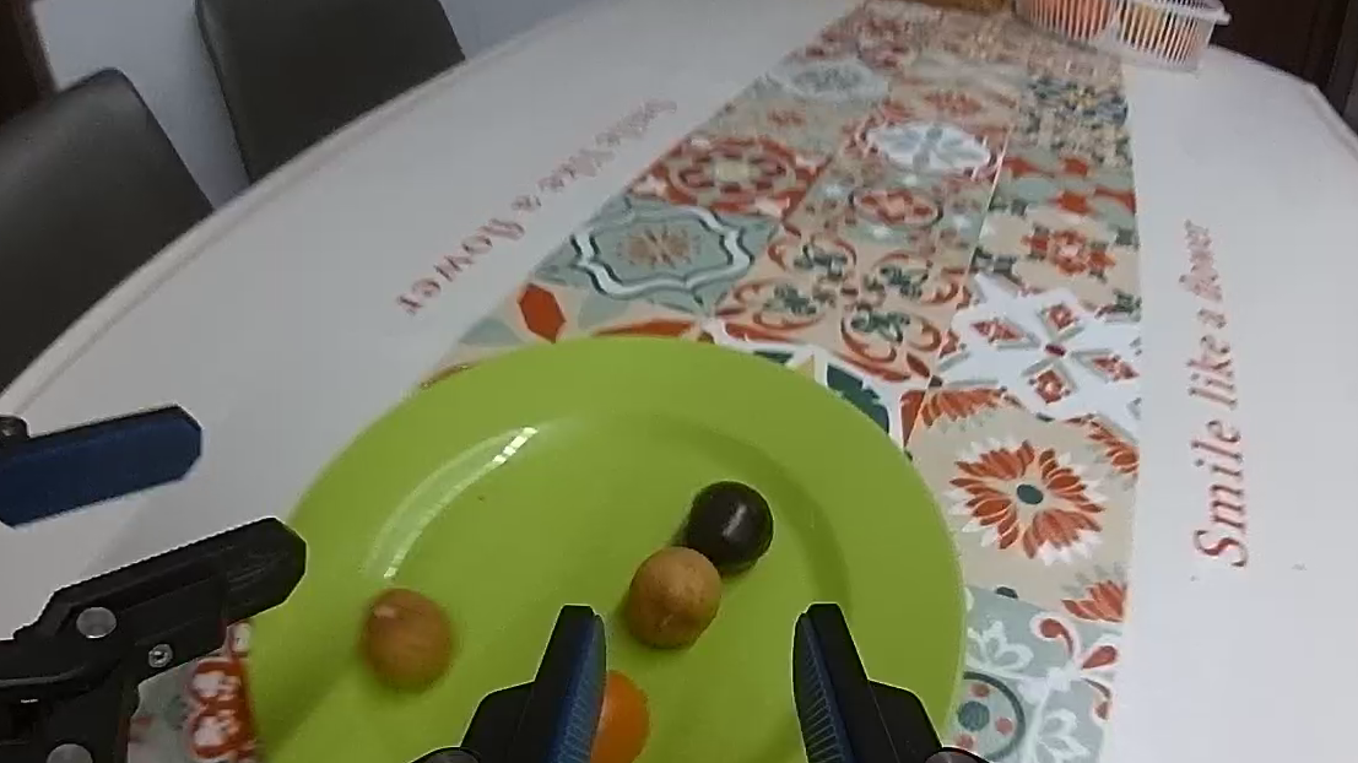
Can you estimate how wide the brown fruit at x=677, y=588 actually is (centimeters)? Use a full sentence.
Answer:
The brown fruit at x=677, y=588 has a width of 2.5 cm.
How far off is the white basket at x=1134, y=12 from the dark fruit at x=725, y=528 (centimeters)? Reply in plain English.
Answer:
Straight-line distance, the dark fruit at x=725, y=528 to the white basket at x=1134, y=12: 76.3 cm.
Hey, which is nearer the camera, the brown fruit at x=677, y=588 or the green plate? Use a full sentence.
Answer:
Of the brown fruit at x=677, y=588 and the green plate, the lower depth value goes to the brown fruit.
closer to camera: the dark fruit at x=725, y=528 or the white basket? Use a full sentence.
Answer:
Of the dark fruit at x=725, y=528 and the white basket, the shallower in depth is the dark fruit.
